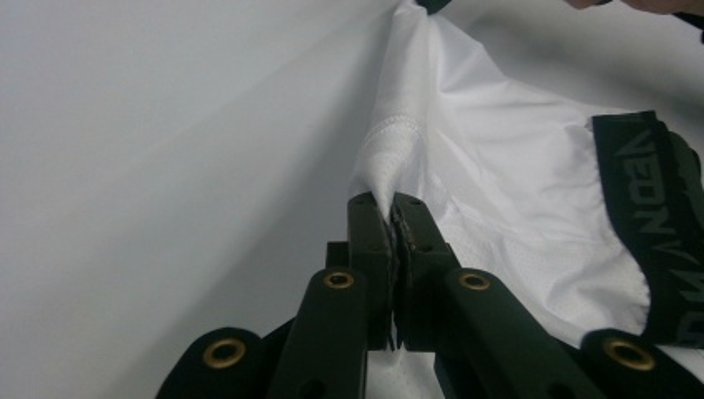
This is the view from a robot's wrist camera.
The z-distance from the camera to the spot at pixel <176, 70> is twenty-one centimetres.
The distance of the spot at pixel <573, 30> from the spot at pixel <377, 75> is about twenty-one centimetres.
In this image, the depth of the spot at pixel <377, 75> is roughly twenty-four centimetres.
